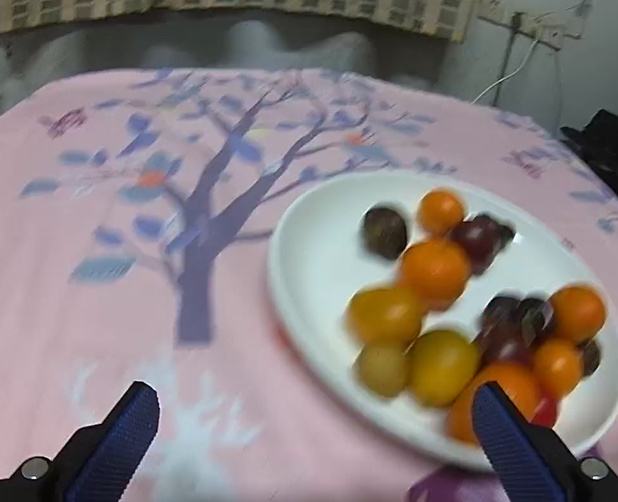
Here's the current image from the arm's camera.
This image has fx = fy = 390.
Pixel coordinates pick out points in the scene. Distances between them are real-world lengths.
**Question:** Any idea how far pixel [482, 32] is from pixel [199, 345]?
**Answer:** 1.187 m

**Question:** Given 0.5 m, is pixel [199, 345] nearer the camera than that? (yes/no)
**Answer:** Yes

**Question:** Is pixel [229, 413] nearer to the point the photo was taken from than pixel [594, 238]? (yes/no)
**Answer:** Yes

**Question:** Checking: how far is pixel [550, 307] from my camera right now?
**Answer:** 0.195 m

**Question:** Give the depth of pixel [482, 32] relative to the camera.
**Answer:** 0.963 m

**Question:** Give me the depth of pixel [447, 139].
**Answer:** 0.505 m

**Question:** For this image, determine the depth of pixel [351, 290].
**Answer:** 0.248 m

